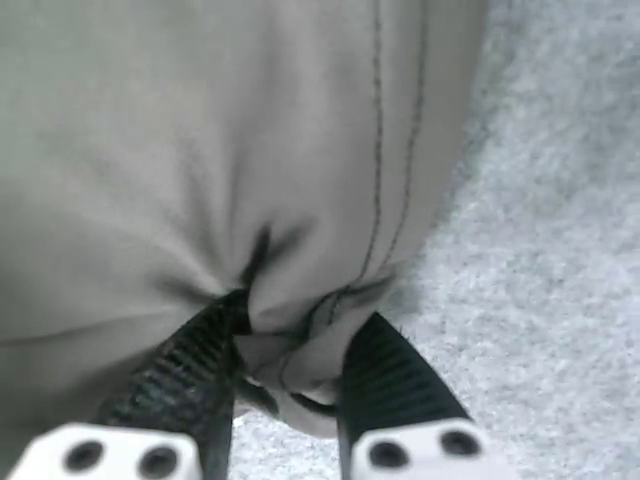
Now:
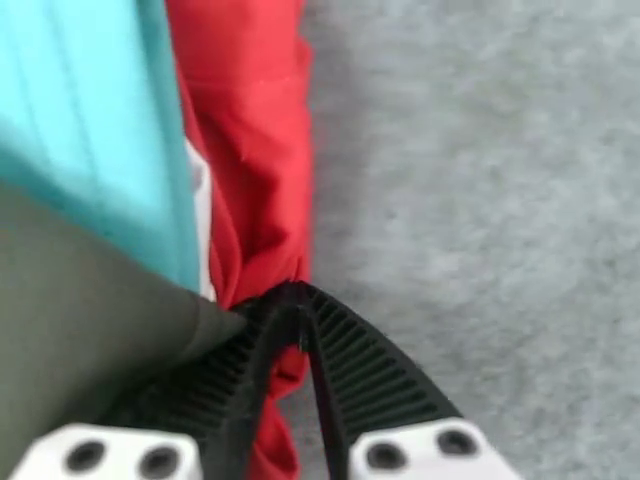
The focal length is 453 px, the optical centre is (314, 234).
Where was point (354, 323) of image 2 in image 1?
on the gripper
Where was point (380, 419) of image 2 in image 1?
on the gripper
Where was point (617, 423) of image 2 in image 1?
out of view
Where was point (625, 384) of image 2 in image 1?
out of view
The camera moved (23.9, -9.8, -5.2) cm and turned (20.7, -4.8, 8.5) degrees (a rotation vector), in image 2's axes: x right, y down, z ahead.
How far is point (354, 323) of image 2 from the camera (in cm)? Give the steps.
In image 1: it moves with the camera, so can't triangulate
Depth by eye: about 10.2 cm
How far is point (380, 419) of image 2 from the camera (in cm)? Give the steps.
In image 1: it moves with the camera, so can't triangulate
Depth by eye: about 8.0 cm
